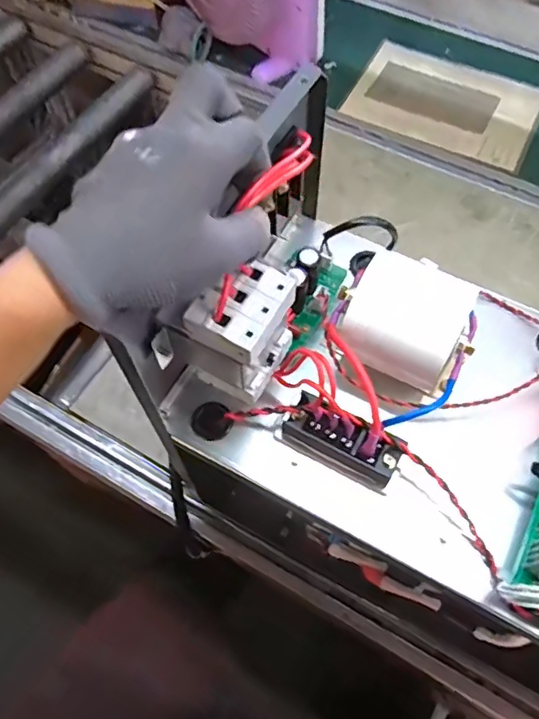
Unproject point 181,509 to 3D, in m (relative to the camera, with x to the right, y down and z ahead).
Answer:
(-0.091, 0.156, 0.558)

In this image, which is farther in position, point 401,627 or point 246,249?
point 401,627

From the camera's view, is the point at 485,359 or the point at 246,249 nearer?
the point at 246,249

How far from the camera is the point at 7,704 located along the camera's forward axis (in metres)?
0.480

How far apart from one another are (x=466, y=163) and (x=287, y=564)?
669mm

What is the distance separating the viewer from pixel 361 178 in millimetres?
852

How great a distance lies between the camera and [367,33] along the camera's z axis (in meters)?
0.981

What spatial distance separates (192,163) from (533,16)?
3.815 feet

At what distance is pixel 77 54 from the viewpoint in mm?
1009

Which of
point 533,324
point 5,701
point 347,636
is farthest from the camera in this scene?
point 347,636

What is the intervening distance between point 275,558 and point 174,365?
295mm

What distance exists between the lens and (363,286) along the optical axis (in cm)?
35.2

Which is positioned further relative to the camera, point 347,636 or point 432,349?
point 347,636

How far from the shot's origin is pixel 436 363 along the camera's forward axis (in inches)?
13.53

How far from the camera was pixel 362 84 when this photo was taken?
0.939m

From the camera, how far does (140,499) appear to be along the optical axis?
0.606 metres

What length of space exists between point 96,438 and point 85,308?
0.444 meters

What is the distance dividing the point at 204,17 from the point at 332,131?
0.312 meters

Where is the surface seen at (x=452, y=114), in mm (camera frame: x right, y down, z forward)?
(308, -412, 916)

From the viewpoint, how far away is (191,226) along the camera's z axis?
25.3cm

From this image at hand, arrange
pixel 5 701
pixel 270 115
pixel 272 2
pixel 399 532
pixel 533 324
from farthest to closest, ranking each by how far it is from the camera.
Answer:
pixel 272 2 > pixel 5 701 > pixel 533 324 > pixel 399 532 > pixel 270 115

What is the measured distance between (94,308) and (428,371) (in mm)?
210

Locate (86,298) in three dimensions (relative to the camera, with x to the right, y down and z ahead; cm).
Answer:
(-8.1, -2.7, 24.0)
